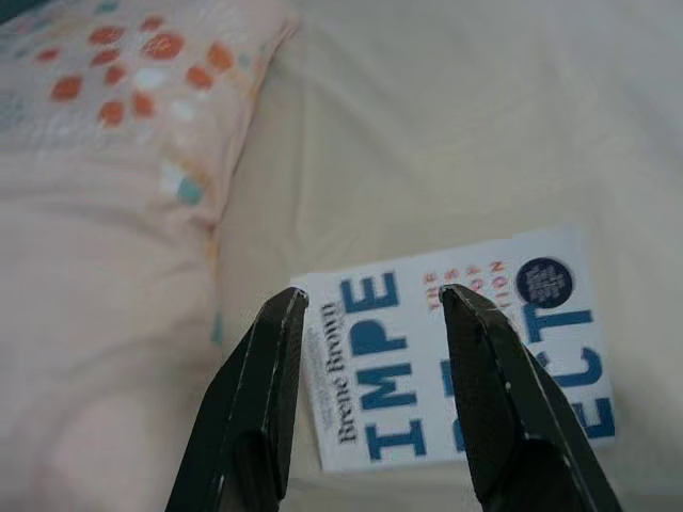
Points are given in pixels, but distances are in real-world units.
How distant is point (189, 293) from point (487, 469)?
296mm

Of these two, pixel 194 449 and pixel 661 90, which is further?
pixel 661 90

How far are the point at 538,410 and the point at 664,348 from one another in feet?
0.999

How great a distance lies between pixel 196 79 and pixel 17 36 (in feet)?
0.695

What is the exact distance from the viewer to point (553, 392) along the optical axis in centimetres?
7.2

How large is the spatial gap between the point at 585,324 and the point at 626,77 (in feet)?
0.948

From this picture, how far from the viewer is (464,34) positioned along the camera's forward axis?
0.495 m

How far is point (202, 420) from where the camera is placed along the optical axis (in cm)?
6.9

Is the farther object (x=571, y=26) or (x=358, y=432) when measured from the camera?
(x=571, y=26)

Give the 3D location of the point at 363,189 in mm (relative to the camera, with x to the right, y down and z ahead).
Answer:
(17, -65, 419)

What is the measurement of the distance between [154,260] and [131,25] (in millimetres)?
266

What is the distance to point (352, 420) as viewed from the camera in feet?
1.033

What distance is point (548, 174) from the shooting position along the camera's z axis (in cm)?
38.2

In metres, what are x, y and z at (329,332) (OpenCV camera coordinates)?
(-0.012, 0.057, 0.318)

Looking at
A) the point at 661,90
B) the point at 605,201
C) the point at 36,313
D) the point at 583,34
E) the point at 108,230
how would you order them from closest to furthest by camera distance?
the point at 36,313 → the point at 108,230 → the point at 605,201 → the point at 661,90 → the point at 583,34

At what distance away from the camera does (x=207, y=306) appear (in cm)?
34.7

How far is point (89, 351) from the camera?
0.280 meters

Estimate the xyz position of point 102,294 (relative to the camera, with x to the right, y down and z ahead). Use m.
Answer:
(-0.170, 0.027, 0.298)

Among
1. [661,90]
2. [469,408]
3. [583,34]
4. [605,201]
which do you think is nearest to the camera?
[469,408]

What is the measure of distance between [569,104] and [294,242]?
0.300m

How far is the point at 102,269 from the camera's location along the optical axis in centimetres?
30.5

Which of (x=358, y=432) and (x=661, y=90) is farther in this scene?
(x=661, y=90)

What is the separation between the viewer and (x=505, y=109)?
0.428 m
